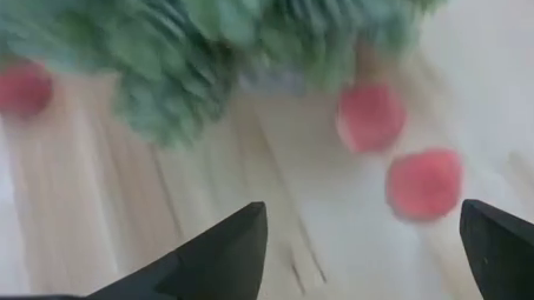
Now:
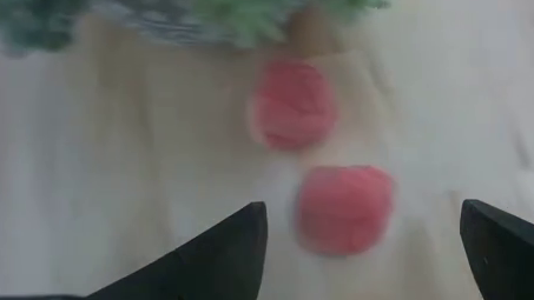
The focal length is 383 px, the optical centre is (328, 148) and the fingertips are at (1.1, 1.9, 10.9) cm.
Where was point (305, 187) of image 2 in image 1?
[391, 174]
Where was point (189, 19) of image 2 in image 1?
[286, 76]
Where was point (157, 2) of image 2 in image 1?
[266, 73]
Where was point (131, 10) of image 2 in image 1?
[251, 82]
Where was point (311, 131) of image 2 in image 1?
[388, 132]
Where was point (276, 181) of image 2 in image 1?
[369, 174]
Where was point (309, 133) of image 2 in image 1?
[387, 134]
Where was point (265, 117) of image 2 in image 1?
[353, 130]
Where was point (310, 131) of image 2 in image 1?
[387, 132]
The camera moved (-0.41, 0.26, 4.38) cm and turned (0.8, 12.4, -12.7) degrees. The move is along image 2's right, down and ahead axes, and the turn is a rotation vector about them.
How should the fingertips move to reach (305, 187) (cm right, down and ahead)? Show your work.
In image 1: (391, 174)
Lens distortion: small
With the camera's turn undone = (391, 174) rotated by (-0.8, -12.4, 12.7) degrees = (300, 183)
Shift in x = 300 - 305 = -5 px, too small to triangulate
Depth ≈ 12.9 cm
Right of the camera = (x - centre x) * depth / focal length = (305 - 328) * 12.9 / 383 = -0.8 cm
Down from the camera = (y - centre y) * depth / focal length = (187 - 148) * 12.9 / 383 = 1.3 cm
From the fingertips = (right, down, depth) - fingertips = (-0.8, 1.3, 12.9) - (1.1, 1.9, 10.9) = (-1.9, -0.6, 2.0) cm
If I closed now, would that point be between the fingertips? no
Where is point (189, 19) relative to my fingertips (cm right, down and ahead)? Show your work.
In image 1: (286, 76)
Lens distortion: small
With the camera's turn undone = (286, 76) rotated by (-0.8, -12.4, 12.7) degrees = (217, 61)
Shift in y = 61 - 19 = 42 px
Pixels from centre = 61 - 148 = -87 px
Depth = (focal length * move down - pixels from centre * move ahead) / shift = (383 * 0.26 - (-87) * 4.38) / 42 = (99.58 - (-381.06)) / 42 = 480.64 / 42 = 11.4 cm
Right of the camera = (x - centre x) * depth / focal length = (189 - 328) * 11.4 / 383 = -4.1 cm
Down from the camera = (y - centre y) * depth / focal length = (19 - 148) * 11.4 / 383 = -3.8 cm
From the fingertips = (right, down, depth) - fingertips = (-4.1, -3.8, 11.4) - (1.1, 1.9, 10.9) = (-5.2, -5.7, 0.5) cm
If I closed now, would that point be between the fingertips? no
